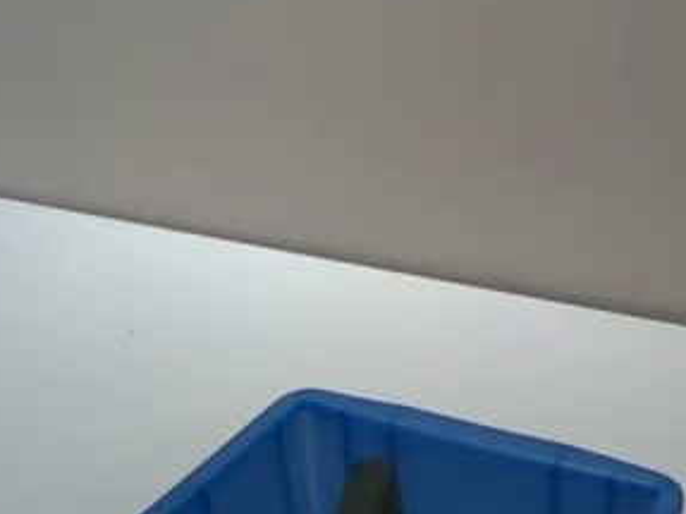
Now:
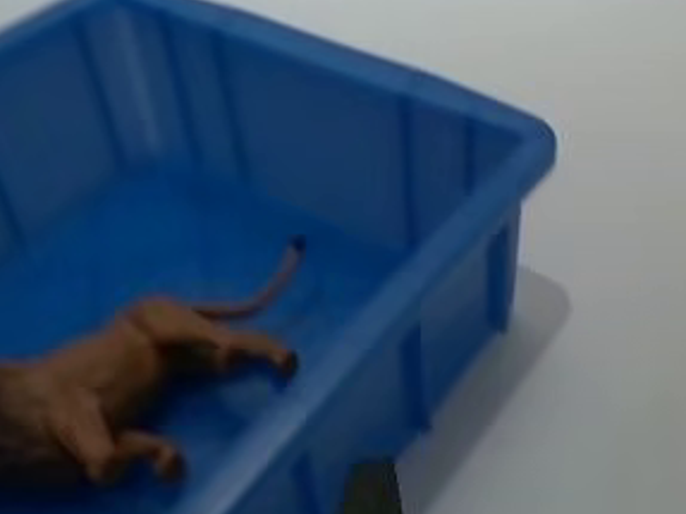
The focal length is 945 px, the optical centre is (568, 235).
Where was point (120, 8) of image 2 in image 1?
[305, 413]
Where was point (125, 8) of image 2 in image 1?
[308, 413]
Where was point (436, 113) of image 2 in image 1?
[582, 478]
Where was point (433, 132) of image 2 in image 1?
[579, 493]
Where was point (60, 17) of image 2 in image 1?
[266, 428]
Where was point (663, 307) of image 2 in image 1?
out of view
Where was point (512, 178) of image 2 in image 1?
out of view
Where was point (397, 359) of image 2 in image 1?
out of view
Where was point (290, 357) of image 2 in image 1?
out of view
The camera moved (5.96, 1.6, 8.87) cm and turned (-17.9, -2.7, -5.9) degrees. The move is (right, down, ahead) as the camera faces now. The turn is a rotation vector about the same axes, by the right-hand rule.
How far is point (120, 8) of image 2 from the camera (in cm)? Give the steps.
Same point in image 1: (305, 413)
Lens distortion: small
Without the rotation = (305, 413) rotated by (17.9, 2.7, 5.9) degrees = (352, 90)
Shift in x = 352 − 120 = 232 px
Pixels from centre = 352 − 568 = -216 px
Depth = (focal length × move right − pixels from centre × move ahead) ÷ shift = (945 × 5.96 − (-216) × 8.87) ÷ 232 = (5632.2 − (-1915.92)) ÷ 232 = 7548.12 ÷ 232 = 32.5 cm
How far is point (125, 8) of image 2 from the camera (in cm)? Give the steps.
Same point in image 1: (308, 413)
Lens distortion: small
Without the rotation = (308, 413) rotated by (17.9, 2.7, 5.9) degrees = (355, 90)
Shift in x = 355 − 125 = 230 px
Pixels from centre = 355 − 568 = -213 px
Depth = (focal length × move right − pixels from centre × move ahead) ÷ shift = (945 × 5.96 − (-213) × 8.87) ÷ 230 = (5632.2 − (-1889.31)) ÷ 230 = 7521.51 ÷ 230 = 32.7 cm
